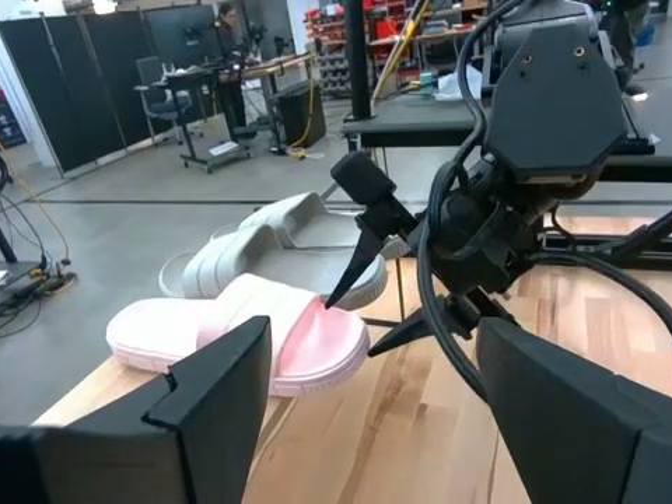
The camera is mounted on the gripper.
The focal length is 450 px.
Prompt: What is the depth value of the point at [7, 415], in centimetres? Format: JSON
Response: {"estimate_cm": 181.5}

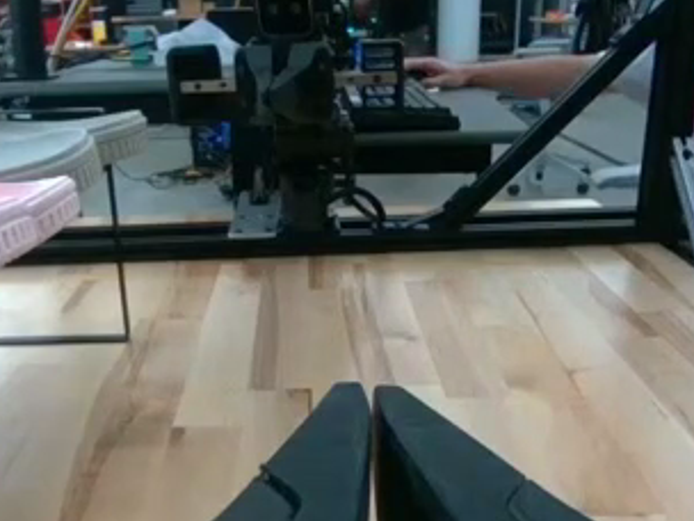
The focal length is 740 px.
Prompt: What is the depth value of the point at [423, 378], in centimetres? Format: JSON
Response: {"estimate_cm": 59.1}

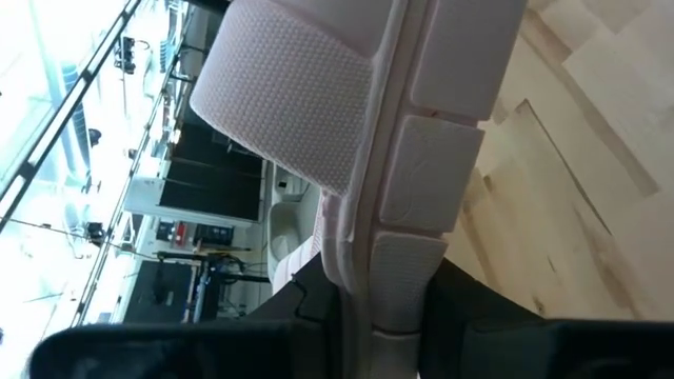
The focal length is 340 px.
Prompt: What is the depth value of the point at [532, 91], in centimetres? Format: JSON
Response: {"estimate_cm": 37.3}

